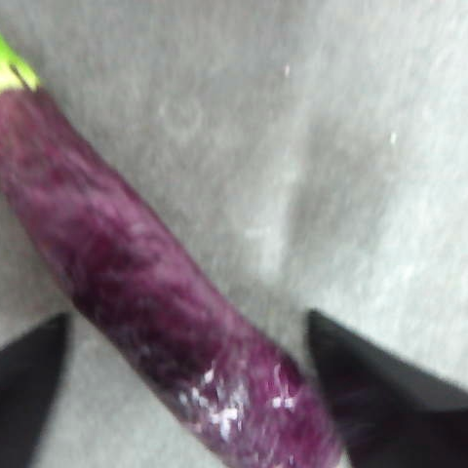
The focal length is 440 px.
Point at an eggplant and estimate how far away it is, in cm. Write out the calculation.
Pixel: (152, 293)
Edge pixels: (68, 296), (157, 217)
Size in the image = √((157 − 68)² + (296 − 217)²) = 119 px
Physical size ≈ 3.2 cm
Depth = focal length × physical size / size in the image = 440 × 3.2 / 119 = 11.8 cm
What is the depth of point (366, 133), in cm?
16.9
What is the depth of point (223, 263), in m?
0.157
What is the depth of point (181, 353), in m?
0.115
